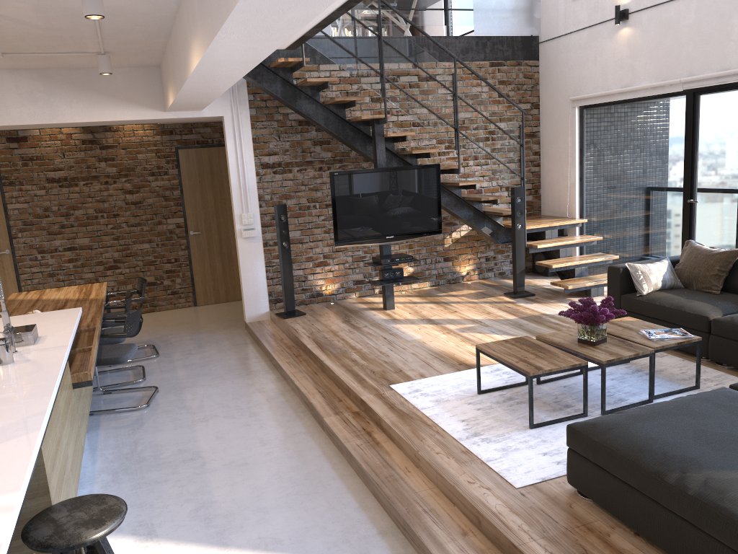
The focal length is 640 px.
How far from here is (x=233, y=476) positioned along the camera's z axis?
12.7 feet

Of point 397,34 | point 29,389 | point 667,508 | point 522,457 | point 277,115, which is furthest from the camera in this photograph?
point 277,115

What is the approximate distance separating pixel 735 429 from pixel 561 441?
1.00m

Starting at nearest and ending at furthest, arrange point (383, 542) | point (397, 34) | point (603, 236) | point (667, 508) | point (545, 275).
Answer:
point (667, 508), point (383, 542), point (397, 34), point (603, 236), point (545, 275)

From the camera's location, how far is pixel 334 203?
6.33 m

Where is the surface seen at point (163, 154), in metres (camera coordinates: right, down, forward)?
(-2.65, -1.70, 8.24)

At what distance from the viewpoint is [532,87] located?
314 inches

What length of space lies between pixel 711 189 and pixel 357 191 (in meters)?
3.34

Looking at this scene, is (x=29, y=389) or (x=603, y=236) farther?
(x=603, y=236)

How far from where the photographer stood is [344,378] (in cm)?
487

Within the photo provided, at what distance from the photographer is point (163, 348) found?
6756mm

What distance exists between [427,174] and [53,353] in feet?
13.7

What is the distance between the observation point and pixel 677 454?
258 centimetres

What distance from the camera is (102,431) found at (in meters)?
4.69

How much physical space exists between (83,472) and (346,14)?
14.9 feet

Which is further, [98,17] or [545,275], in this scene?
[545,275]

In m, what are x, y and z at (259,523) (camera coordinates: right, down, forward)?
(-0.58, 1.24, 3.35)

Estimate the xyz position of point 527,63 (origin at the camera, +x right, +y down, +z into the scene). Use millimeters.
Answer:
(1955, -2763, 7899)

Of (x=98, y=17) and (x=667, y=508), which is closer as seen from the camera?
(x=667, y=508)

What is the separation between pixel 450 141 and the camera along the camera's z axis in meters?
6.65

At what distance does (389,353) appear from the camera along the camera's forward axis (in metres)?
5.39

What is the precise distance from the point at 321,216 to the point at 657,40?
386 centimetres

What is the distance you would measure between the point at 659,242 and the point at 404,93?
303 centimetres
